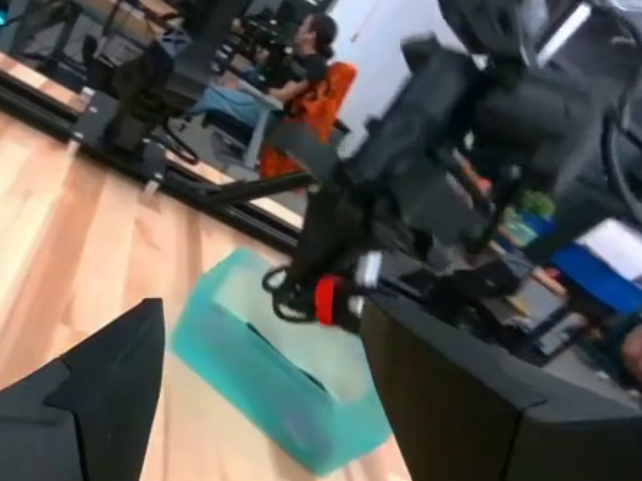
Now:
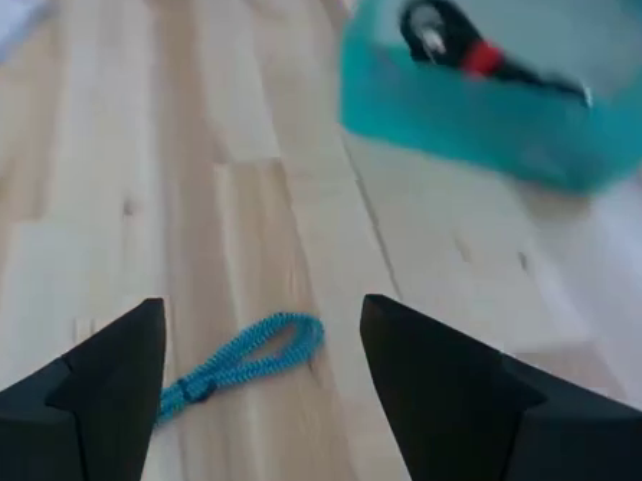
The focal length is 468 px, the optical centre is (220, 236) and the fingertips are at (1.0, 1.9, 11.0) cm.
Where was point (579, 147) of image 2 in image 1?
[319, 433]
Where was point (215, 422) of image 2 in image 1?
out of view
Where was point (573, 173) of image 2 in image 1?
[311, 452]
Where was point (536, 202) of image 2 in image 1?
[283, 464]
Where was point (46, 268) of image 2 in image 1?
out of view
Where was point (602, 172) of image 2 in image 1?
[328, 459]
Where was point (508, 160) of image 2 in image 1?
[274, 424]
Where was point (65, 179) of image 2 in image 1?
out of view
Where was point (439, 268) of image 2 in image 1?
out of view
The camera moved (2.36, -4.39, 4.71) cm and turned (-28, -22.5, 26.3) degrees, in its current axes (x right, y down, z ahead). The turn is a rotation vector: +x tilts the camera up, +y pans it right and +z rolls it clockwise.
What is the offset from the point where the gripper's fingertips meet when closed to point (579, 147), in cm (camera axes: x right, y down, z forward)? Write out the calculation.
Same point in image 1: (319, 433)
Lens distortion: small
Without the rotation = (319, 433) rotated by (28, 22.5, -26.3) degrees = (564, 93)
Parallax in y = 93 - 147 = -54 px
Pixels from centre = 93 - 236 = -143 px
Depth = (focal length * move down - pixels from centre * move ahead) / parallax = (468 * (-4.39) - (-143) * 4.71) / (-54) = (-2054.52 - (-673.53)) / (-54) = -1380.99 / (-54) = 25.6 cm
Right of the camera ≈ 19.9 cm
Down from the camera ≈ -4.9 cm
From the fingertips = (right, down, depth) - fingertips = (19.9, -4.9, 25.6) - (1.0, 1.9, 11.0) = (18.9, -6.8, 14.6) cm
Between the fingers? no
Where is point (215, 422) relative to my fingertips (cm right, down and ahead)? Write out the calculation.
Same point in image 1: out of view, so can't triangulate
Depth by eye ≈ 22.2 cm
Right of the camera = (x - centre x) * depth / focal length = (215 - 220) * 22.2 / 468 = -0.2 cm
Down from the camera = (y - centre y) * depth / focal length = (422 - 236) * 22.2 / 468 = 8.8 cm
From the fingertips = (right, down, depth) - fingertips = (-0.2, 8.8, 22.2) - (1.0, 1.9, 11.0) = (-1.2, 6.9, 11.2) cm
Between the fingers? no
